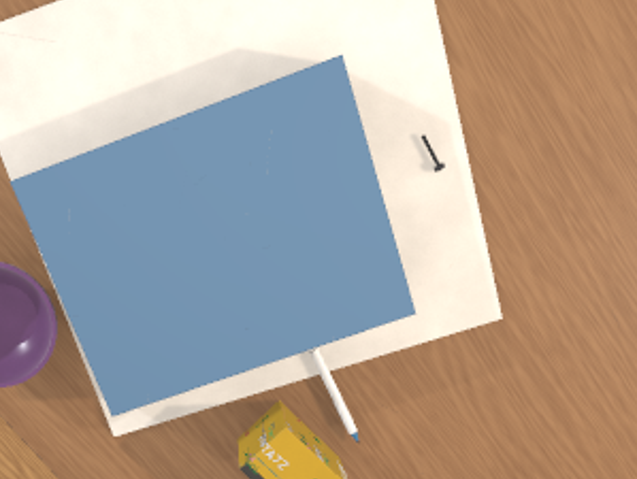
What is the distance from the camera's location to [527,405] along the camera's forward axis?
0.502m

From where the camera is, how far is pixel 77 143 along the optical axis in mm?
427

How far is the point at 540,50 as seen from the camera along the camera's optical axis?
47.1 centimetres

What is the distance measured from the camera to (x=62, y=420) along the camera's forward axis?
44.8cm

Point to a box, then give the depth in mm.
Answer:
[220,239], 411 mm

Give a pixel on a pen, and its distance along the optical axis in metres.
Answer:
(333, 392), 0.467 metres

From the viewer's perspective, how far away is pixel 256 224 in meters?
0.414

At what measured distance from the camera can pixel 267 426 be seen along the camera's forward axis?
0.445m

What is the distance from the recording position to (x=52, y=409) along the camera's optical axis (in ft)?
1.461

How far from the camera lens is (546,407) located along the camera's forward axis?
0.504 meters

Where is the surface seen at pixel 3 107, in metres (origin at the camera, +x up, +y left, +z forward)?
(0.089, 0.214, 0.417)

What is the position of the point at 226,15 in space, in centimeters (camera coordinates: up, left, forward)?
(14.3, 6.3, 43.4)
